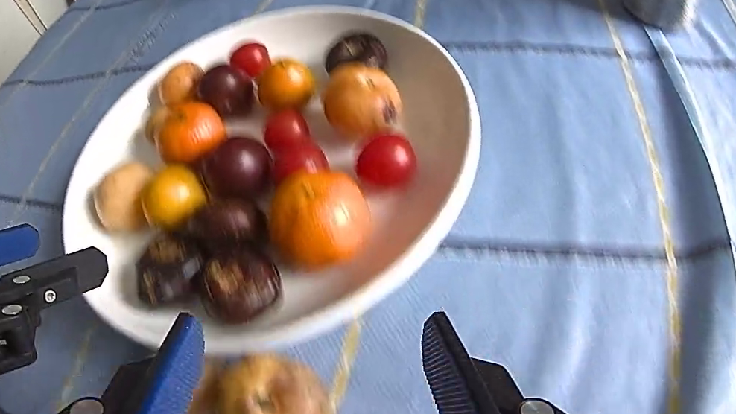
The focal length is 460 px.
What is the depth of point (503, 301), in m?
0.199
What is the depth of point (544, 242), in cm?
20.9
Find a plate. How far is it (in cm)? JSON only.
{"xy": [413, 217], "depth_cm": 21.5}
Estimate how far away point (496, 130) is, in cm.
25.6
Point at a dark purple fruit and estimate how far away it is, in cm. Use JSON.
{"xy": [239, 281], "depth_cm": 20.6}
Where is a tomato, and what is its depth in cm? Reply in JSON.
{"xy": [388, 156], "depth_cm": 22.5}
